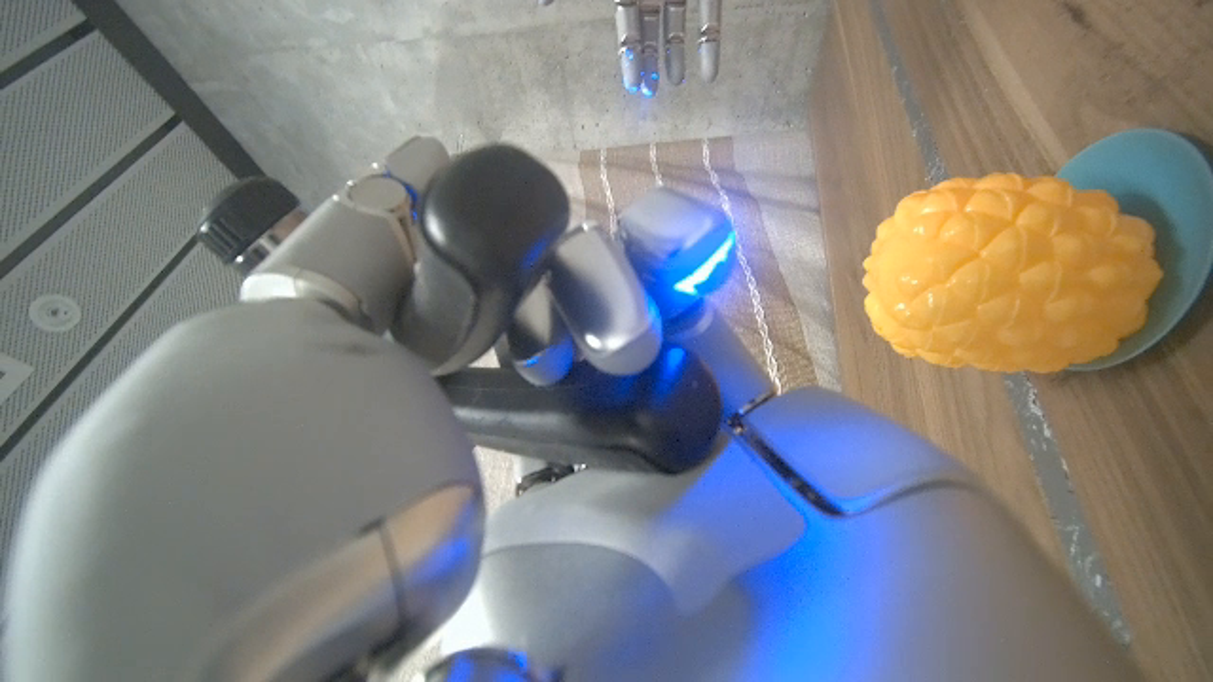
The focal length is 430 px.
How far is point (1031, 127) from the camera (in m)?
0.250
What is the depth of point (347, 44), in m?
0.964
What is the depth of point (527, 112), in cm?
99.3
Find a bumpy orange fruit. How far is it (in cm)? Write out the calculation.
Location: (1013, 277)
Edges: (1013, 175), (1013, 370)
Size in the image = 370 − 175 = 195 px
Physical size ≈ 7.8 cm
Depth = focal length × physical size / size in the image = 430 × 7.8 / 195 = 17.2 cm
